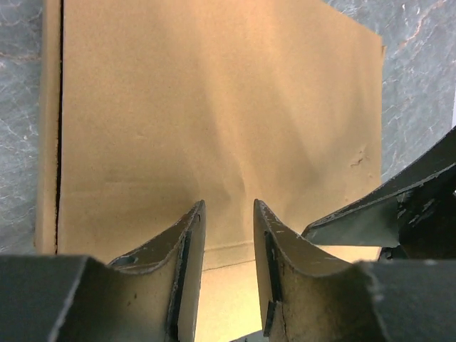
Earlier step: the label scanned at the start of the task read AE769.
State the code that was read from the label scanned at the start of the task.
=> AE769
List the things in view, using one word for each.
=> cardboard, gripper, surface
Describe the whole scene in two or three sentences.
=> A brown cardboard surface, which looks like a box or its flap, fills most of the view and rests on a grey, marbled surface. Two dark gripper fingers reach in from the bottom edge in front of it. Another black object with a pointed end comes in from the right.
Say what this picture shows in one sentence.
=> A dark two-fingered gripper is held over brown cardboard on a grey marbled surface, with a black pointed object at the right.
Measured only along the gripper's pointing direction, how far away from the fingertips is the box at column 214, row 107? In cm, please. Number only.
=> 5.3
